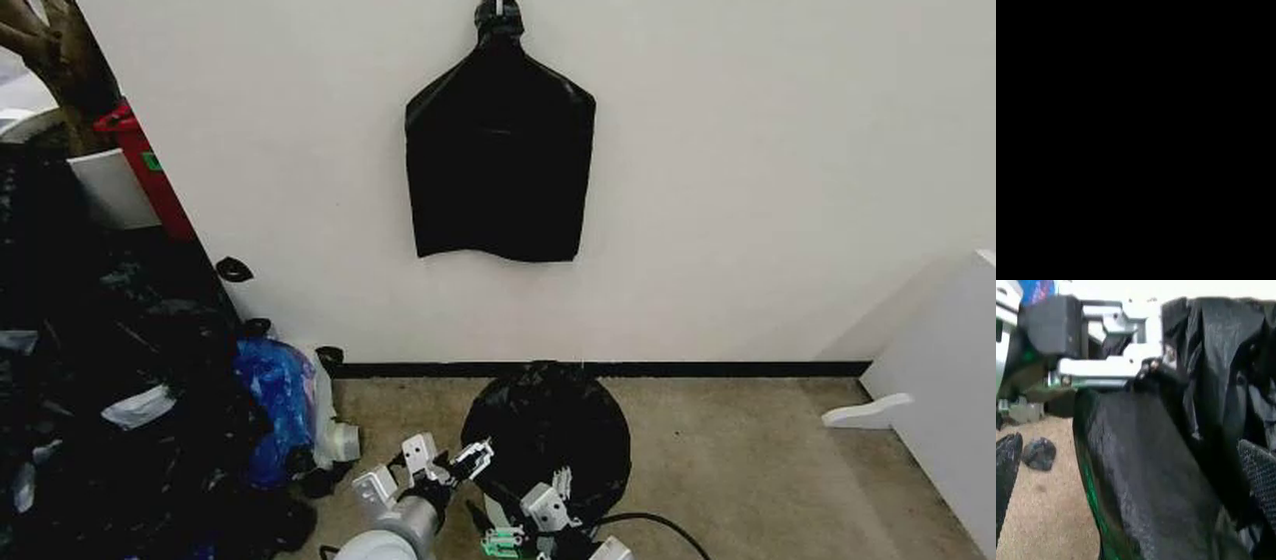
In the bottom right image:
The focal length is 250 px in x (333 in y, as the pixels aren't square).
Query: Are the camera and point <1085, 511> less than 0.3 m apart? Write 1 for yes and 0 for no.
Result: 0
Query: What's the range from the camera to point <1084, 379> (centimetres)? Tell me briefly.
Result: Measured from the camera, point <1084, 379> is 13.6 cm away.
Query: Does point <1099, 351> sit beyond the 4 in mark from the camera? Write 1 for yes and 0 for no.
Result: 1
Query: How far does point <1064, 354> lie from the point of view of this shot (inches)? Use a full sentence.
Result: Relative to the camera, point <1064, 354> sits at a depth of 4.9 in.
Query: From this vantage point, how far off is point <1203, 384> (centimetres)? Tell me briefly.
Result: The distance from the camera to point <1203, 384> is 23.1 cm.
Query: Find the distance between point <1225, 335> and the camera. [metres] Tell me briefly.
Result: Looking through the camera, point <1225, 335> is about 0.224 m away.
